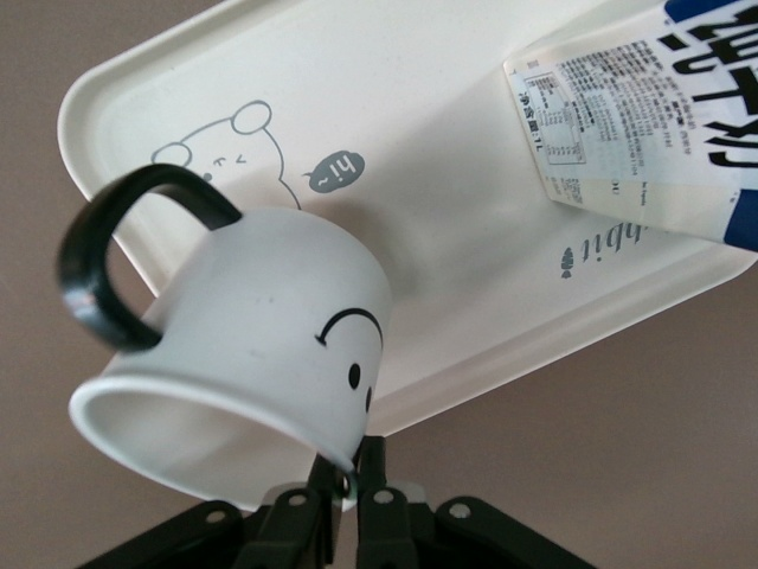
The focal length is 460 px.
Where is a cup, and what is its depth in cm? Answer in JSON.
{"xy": [243, 376], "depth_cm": 11.3}
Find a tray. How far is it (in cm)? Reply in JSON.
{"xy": [367, 115], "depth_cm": 21.3}
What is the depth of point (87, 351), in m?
0.24
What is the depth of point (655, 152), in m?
0.15
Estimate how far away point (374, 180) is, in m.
0.22
